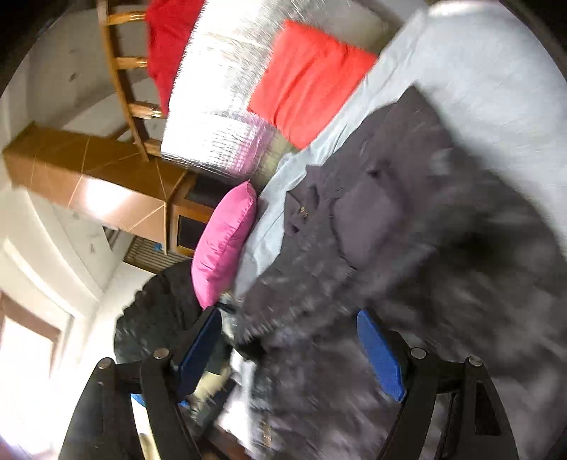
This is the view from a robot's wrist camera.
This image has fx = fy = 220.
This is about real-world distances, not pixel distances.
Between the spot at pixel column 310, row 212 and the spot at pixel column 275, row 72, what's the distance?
54.1 cm.
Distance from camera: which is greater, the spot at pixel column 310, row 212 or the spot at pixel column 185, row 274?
The spot at pixel column 185, row 274.
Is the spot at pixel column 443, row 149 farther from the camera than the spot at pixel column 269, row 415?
Nope.
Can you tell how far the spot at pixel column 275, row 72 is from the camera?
54.3 cm.
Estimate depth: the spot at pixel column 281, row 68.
52.1 cm.
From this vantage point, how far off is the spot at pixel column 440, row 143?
12.5 cm.
